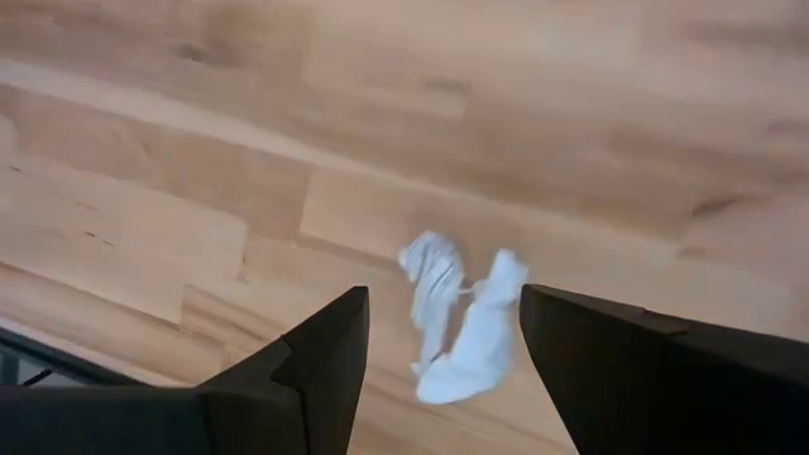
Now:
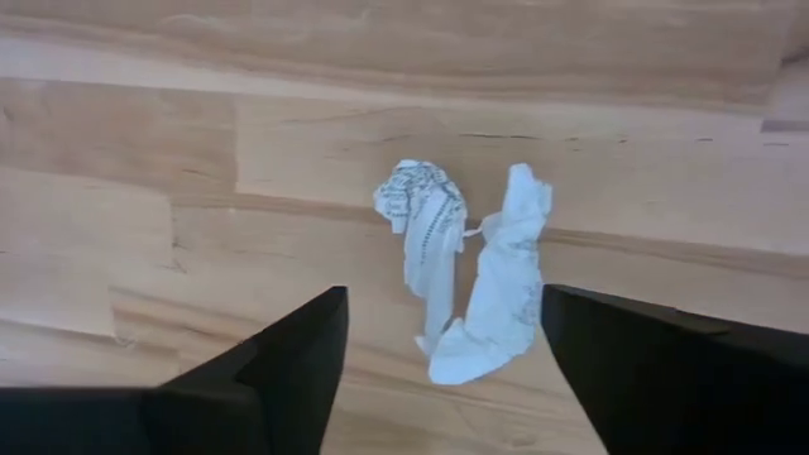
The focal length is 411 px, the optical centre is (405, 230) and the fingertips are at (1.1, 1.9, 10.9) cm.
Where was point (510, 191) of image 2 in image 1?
[495, 266]
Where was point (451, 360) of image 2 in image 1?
[435, 384]
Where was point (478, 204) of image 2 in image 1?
[472, 271]
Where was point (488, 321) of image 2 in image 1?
[467, 359]
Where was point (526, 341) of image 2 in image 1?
[492, 378]
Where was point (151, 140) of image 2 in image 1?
[244, 184]
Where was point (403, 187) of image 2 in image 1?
[422, 250]
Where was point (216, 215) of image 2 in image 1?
[280, 246]
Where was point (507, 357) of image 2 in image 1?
[477, 387]
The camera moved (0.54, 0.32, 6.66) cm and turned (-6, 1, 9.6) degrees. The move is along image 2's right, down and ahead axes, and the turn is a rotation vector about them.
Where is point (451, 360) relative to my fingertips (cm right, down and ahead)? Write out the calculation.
Same point in image 1: (435, 384)
Lens distortion: small
With the camera's turn undone = (435, 384) rotated by (6, -1, -9.6) degrees = (448, 330)
Disparity in y = 330 − 360 = -30 px
Pixels from centre = 330 − 230 = 100 px
Depth = (focal length × move down − pixels from centre × move ahead) ÷ disparity = (411 × 0.32 − 100 × 6.66) ÷ (-30) = (131.52 − 666) ÷ (-30) = -534.48 ÷ (-30) = 17.8 cm
Right of the camera = (x − centre x) × depth ÷ focal length = (451 − 405) × 17.8 ÷ 411 = 2.0 cm
Down from the camera = (y − centre y) × depth ÷ focal length = (360 − 230) × 17.8 ÷ 411 = 5.6 cm
From the fingertips = (right, down, depth) − fingertips = (2.0, 5.6, 17.8) − (1.1, 1.9, 10.9) = (0.9, 3.7, 6.9) cm
Between the fingers? no
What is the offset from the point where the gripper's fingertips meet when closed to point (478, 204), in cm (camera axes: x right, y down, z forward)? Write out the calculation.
Same point in image 1: (472, 271)
Lens distortion: small
With the camera's turn undone = (472, 271) rotated by (6, -1, -9.6) degrees = (467, 217)
Disparity in y = 217 − 204 = 13 px
Pixels from centre = 217 − 230 = -13 px
Depth = (focal length × move down − pixels from centre × move ahead) ÷ disparity = (411 × 0.32 − (-13) × 6.66) ÷ 13 = (131.52 − (-86.58)) ÷ 13 = 218.1 ÷ 13 = 16.8 cm
Right of the camera = (x − centre x) × depth ÷ focal length = (478 − 405) × 16.8 ÷ 411 = 3.0 cm
Down from the camera = (y − centre y) × depth ÷ focal length = (204 − 230) × 16.8 ÷ 411 = -1.1 cm
From the fingertips = (right, down, depth) − fingertips = (3.0, -1.1, 16.8) − (1.1, 1.9, 10.9) = (1.9, -3.0, 5.9) cm
Between the fingers? no
